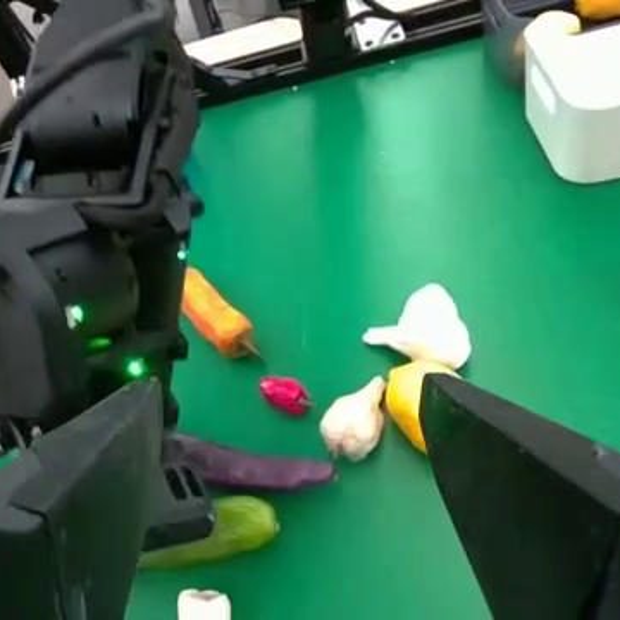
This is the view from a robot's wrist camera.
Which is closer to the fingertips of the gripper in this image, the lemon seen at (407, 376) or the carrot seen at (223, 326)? The lemon
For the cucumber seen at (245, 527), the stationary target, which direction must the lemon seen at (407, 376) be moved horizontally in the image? Left
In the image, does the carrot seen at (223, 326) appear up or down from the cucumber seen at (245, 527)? Up
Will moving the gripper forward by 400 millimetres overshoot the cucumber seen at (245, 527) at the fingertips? Yes
